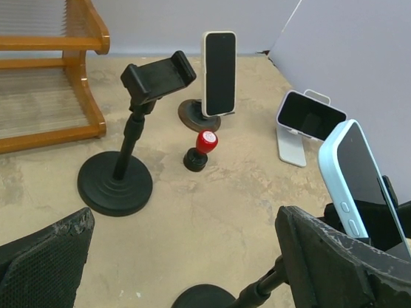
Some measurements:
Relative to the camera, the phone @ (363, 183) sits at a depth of 20.8 centimeters.
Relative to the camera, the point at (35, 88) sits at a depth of 54.8 centimeters.
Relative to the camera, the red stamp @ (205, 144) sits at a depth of 52.3 centimeters.
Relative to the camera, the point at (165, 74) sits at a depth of 33.4 centimeters.
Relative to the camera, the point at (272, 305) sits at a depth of 46.3 centimeters.
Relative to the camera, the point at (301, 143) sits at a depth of 73.8 centimeters.
